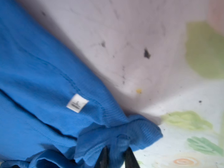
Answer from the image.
Q: What would you say the width of the small white label near (77,102) is?
A: 0.5 inches
